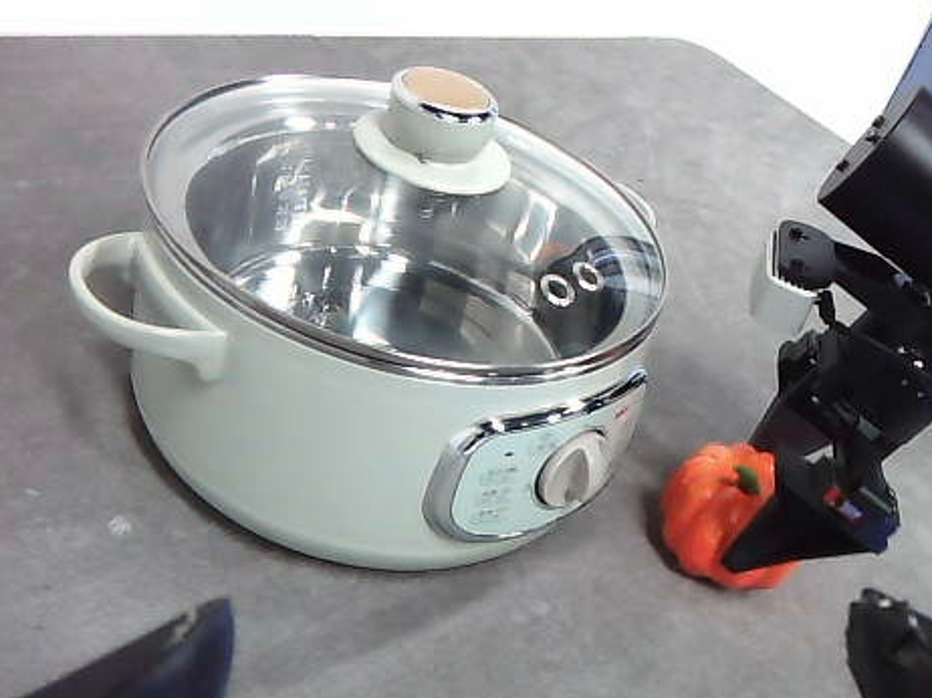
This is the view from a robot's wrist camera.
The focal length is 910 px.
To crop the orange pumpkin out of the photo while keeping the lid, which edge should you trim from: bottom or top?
Bottom.
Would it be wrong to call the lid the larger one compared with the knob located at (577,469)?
No.
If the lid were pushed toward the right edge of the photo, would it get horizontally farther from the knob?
No.
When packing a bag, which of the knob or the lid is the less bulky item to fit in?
The knob.
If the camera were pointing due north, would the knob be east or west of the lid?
East.
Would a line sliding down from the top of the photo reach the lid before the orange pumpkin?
Yes.
